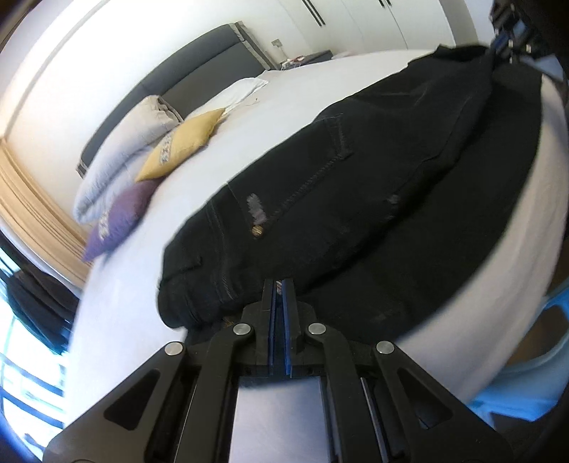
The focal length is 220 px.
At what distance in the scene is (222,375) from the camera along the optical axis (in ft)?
0.184

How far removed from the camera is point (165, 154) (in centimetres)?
98.0

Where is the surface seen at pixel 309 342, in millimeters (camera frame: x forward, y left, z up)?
(76, -12, -42)

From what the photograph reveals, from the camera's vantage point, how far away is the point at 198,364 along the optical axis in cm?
6.3

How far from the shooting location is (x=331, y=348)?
2.73 inches

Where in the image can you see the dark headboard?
[199,61]

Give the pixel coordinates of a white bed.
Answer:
[277, 107]

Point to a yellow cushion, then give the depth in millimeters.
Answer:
(181, 146), 971 millimeters

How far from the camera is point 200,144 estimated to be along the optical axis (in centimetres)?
98.1

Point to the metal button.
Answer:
(257, 232)

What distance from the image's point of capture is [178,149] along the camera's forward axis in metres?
0.970

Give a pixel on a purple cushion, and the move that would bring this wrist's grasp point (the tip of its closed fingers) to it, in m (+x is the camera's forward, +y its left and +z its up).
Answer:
[117, 217], offset (0.670, 0.726, 0.096)

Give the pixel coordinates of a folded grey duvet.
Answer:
[117, 157]

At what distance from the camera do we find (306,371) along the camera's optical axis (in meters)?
0.065

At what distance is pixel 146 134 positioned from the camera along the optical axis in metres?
1.308
